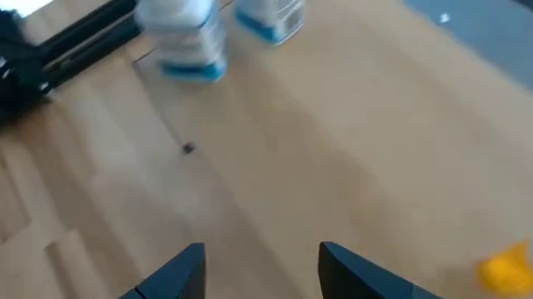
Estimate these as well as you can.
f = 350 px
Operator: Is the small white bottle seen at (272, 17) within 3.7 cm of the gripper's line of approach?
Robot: no
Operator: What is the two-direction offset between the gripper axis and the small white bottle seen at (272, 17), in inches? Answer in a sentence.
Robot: Aligning the claw with the small white bottle seen at (272, 17) in the gripper's own frame takes 0.7 in right and 3.4 in up.
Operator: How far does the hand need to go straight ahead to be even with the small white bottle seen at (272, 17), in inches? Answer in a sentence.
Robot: The approach-axis offset between the TCP and the small white bottle seen at (272, 17) is 7.4 in.
